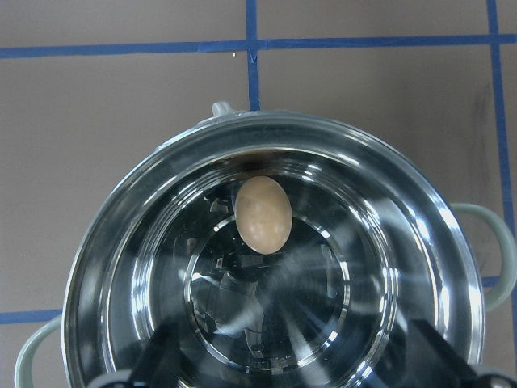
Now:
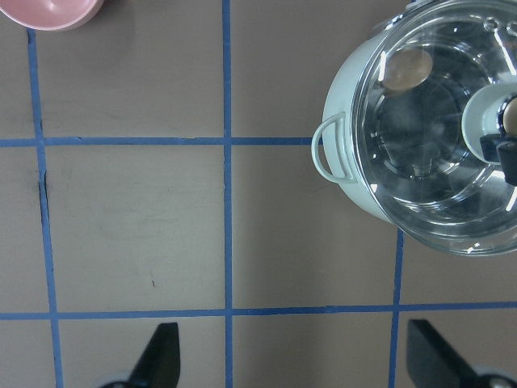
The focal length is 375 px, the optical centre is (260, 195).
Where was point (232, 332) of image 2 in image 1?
out of view
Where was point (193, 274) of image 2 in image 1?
out of view
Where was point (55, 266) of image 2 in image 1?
out of view
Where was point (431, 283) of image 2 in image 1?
out of view
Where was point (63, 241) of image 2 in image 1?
out of view
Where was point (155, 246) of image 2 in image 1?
out of view
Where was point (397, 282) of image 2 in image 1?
out of view
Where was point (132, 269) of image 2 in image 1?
out of view
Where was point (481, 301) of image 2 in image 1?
out of view
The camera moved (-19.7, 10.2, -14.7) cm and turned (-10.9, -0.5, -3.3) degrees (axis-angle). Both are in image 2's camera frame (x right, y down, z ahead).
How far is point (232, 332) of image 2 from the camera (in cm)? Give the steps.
In image 1: out of view, so can't triangulate
Depth by eye: about 53.3 cm
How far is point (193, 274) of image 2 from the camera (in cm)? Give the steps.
In image 1: out of view, so can't triangulate
Depth by eye: about 51.8 cm
